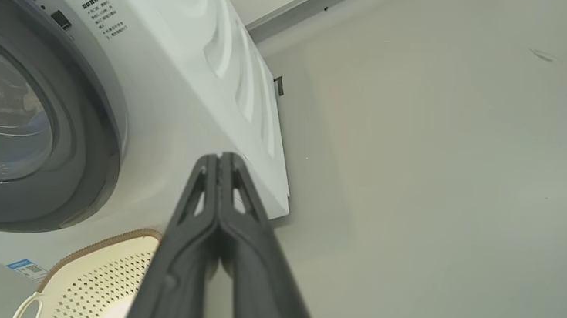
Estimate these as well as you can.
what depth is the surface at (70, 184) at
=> roughly 49.8 cm
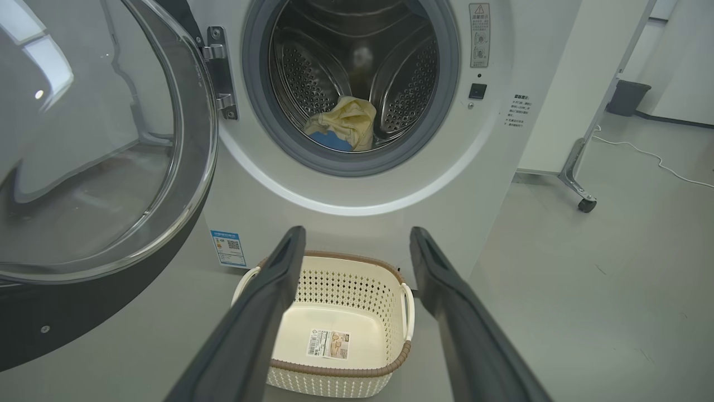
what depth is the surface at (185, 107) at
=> roughly 33.5 cm
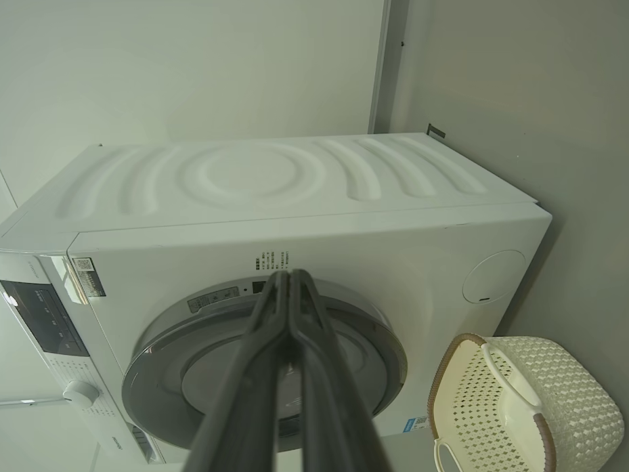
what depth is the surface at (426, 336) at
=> roughly 60.6 cm
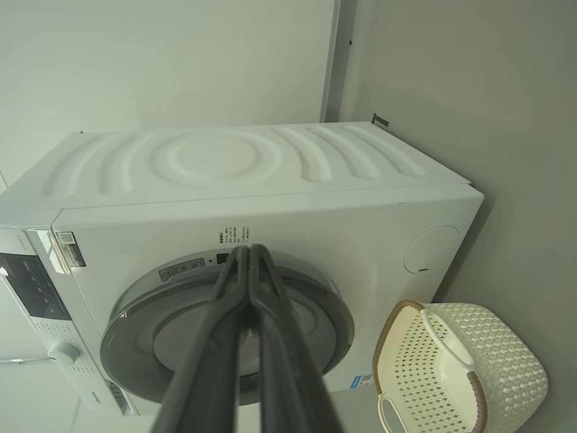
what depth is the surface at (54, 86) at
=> roughly 77.8 cm
